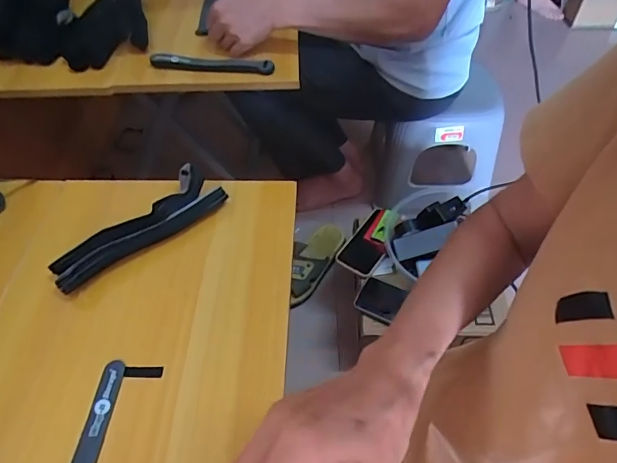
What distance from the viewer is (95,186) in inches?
22.30

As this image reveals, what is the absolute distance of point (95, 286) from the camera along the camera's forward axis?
47.5 centimetres

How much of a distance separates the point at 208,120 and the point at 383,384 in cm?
96.9

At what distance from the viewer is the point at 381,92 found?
87.4 cm

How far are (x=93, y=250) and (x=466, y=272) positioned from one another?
0.372 metres

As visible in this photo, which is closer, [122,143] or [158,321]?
[158,321]

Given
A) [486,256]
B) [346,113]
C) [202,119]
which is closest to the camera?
[486,256]

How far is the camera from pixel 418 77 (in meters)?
0.835

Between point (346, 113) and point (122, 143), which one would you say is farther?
point (122, 143)

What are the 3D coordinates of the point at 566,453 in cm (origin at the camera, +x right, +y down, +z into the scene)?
(13.0, 11.2, 22.0)

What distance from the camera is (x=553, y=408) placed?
0.752ft

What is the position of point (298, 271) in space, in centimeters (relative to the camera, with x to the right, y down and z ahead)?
(-2.2, 9.0, 100.2)

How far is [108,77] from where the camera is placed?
2.359 feet

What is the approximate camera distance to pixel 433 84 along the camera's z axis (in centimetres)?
85.0

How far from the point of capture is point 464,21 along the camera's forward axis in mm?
774

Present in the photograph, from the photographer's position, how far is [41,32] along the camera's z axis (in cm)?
72.9

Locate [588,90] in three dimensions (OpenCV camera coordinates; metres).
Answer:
(0.166, -0.084, 0.258)

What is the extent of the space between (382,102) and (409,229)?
0.277 meters

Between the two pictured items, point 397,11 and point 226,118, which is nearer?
point 397,11

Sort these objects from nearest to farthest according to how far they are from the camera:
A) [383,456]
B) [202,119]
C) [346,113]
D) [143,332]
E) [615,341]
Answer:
[615,341], [383,456], [143,332], [346,113], [202,119]

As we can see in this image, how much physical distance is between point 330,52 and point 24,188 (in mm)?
554

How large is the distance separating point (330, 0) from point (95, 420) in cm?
62.7

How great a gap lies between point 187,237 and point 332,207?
2.362 ft
